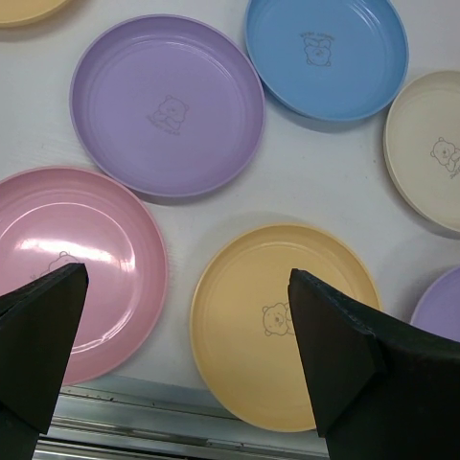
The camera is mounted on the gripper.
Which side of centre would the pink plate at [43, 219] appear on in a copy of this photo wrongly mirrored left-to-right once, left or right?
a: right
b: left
a: right

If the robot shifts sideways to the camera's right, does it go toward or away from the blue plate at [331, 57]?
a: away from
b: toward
b: toward

